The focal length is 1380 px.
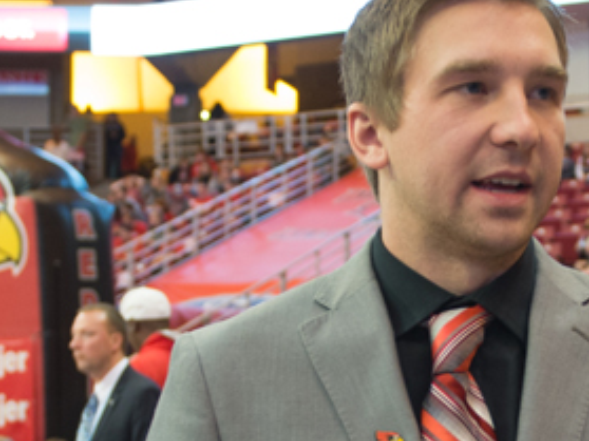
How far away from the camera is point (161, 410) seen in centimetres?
145

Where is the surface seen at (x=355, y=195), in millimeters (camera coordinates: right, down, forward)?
(829, -342, 18850)

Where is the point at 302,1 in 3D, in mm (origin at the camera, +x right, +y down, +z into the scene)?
(157, -3301, 21329)

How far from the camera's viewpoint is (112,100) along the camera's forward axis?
25.7 metres

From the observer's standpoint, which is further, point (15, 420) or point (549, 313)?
point (15, 420)

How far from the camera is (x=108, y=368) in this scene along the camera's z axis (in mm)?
5313

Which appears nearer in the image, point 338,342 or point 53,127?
point 338,342

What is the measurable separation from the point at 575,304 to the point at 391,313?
0.66ft

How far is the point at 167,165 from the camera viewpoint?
2350 centimetres

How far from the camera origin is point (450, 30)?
4.78ft

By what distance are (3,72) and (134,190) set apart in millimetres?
6547

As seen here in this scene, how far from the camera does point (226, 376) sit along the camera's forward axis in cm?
143

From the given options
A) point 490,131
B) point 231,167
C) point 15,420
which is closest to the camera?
point 490,131

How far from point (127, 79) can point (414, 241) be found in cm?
2457

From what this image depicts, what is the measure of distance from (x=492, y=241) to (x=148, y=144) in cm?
2462

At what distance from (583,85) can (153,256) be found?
656 cm

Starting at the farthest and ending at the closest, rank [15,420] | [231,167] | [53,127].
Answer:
[53,127], [231,167], [15,420]

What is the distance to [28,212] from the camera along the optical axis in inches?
395

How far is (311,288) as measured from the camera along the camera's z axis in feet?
5.03

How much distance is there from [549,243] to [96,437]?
10.0 meters

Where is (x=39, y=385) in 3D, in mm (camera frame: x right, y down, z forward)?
(-1678, 1113, 9793)

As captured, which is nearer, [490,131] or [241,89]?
[490,131]

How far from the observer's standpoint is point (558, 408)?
4.53 feet
